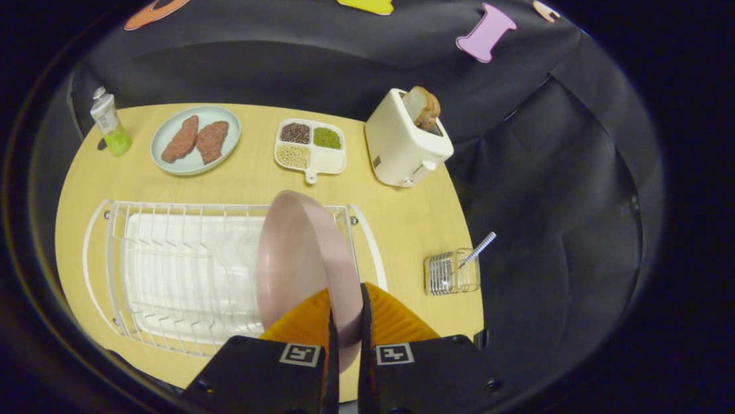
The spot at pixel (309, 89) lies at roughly 0.530 m from the camera.
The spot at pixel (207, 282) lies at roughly 0.246 m from the camera.
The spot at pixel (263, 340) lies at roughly 0.064 m from the camera.
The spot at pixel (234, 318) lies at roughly 0.238 m from the camera.
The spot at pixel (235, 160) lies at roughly 0.373 m from the camera.
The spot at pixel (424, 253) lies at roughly 0.484 m from the camera.
